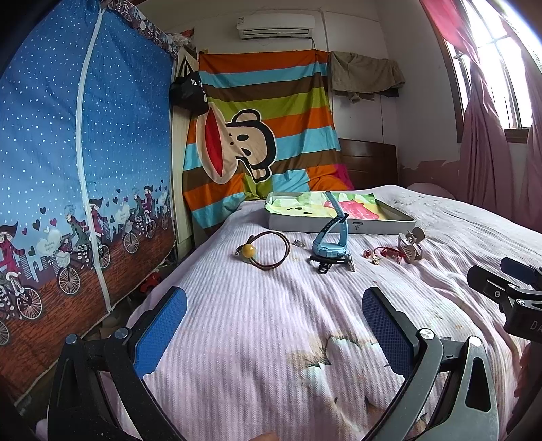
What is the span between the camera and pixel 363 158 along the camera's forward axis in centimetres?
177.0

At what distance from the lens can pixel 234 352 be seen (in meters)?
0.131

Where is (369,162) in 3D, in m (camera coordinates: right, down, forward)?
(0.931, -0.560, 1.772)

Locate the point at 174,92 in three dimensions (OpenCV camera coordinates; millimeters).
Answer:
(-615, -819, 1043)

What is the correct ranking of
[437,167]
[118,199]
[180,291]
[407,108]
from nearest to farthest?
[180,291] < [118,199] < [437,167] < [407,108]

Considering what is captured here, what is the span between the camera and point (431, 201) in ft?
1.877

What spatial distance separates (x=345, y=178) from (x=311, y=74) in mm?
1074

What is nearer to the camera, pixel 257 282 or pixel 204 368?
pixel 204 368

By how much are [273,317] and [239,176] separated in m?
1.350

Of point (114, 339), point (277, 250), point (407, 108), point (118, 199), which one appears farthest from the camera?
point (407, 108)

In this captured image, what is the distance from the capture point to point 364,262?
293 mm

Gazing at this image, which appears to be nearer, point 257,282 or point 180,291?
point 180,291

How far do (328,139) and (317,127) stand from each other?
0.141m

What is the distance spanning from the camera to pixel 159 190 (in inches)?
39.31

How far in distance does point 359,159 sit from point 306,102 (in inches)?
28.01

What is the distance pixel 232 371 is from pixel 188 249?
157.1 cm

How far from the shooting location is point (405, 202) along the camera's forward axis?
1.962 feet

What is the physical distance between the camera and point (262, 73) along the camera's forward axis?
1.571 metres

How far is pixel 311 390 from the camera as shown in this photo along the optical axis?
106 millimetres

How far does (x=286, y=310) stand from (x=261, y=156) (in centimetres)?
156.5

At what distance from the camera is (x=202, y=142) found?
4.769 feet

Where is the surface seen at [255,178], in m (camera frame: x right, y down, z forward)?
(-0.117, -0.316, 1.548)

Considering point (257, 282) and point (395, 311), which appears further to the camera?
point (257, 282)
